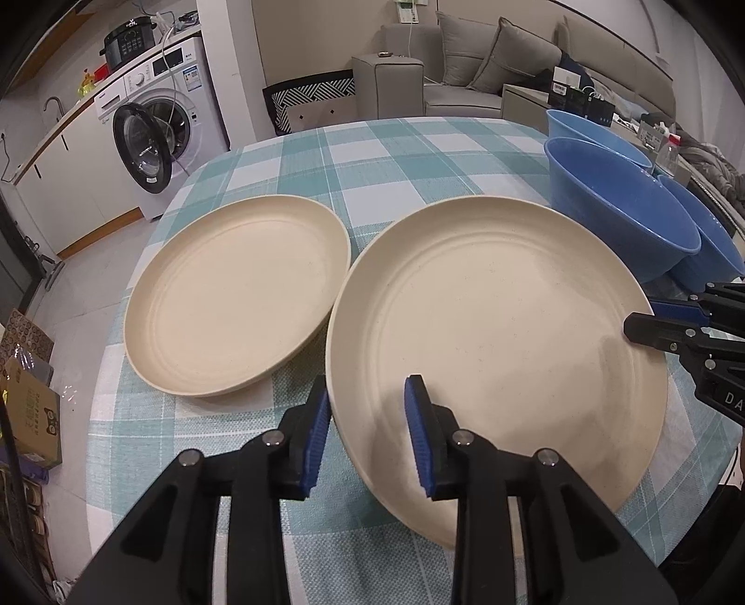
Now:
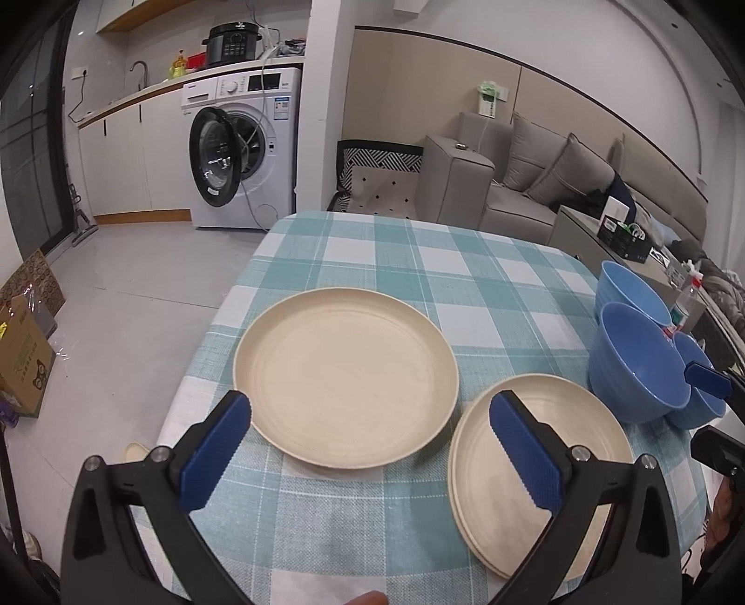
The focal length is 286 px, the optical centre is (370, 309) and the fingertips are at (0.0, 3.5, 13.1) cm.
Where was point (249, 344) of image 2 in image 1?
[142, 294]
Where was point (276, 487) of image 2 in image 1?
[171, 433]
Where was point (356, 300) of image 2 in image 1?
[245, 212]
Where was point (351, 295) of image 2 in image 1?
[238, 209]
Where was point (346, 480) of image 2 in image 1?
[236, 409]
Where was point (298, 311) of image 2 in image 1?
[190, 245]
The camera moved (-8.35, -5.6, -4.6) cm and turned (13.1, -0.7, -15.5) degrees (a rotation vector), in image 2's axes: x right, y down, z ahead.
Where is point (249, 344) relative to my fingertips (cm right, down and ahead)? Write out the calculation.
Match in image 1: (142, 294)
Lens distortion: too large to triangulate
Estimated depth: about 24.9 cm
Right of the camera: about -11.3 cm
Down from the camera: about 3.3 cm
Offset = (right, down, depth) - fingertips = (-11.3, 3.3, 24.9) - (0.0, 3.5, 13.1) = (-11.3, -0.2, 11.8) cm
Between the fingers? no
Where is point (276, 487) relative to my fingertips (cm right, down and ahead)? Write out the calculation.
Match in image 1: (171, 433)
Lens distortion: too large to triangulate
Estimated depth: about 17.3 cm
Right of the camera: about -6.9 cm
Down from the camera: about 13.2 cm
Offset = (right, down, depth) - fingertips = (-6.9, 13.2, 17.3) - (0.0, 3.5, 13.1) = (-6.9, 9.7, 4.2) cm
Between the fingers? no
